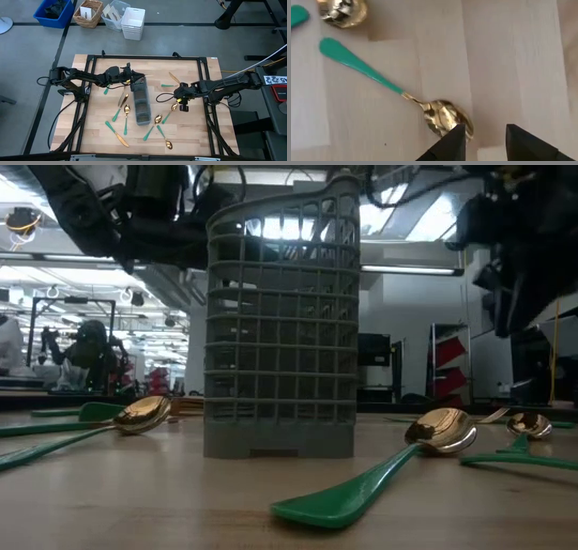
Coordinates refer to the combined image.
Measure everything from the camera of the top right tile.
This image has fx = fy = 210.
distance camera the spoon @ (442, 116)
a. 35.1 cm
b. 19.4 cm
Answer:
b.
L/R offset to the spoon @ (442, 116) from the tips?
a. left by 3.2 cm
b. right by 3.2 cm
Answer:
a.
